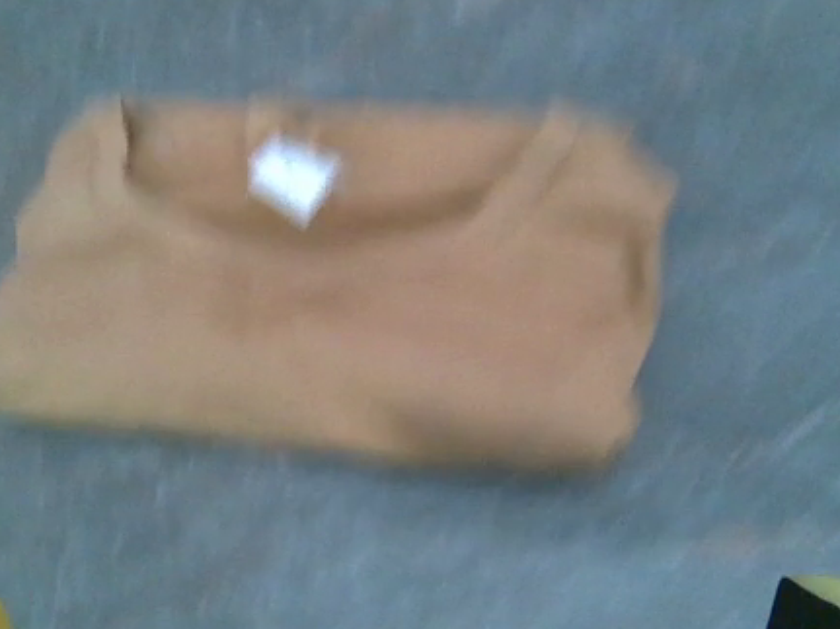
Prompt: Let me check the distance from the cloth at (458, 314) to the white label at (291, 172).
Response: Around 7.7cm

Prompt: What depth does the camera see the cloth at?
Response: Around 26.0cm

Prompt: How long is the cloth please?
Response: Around 23.8cm

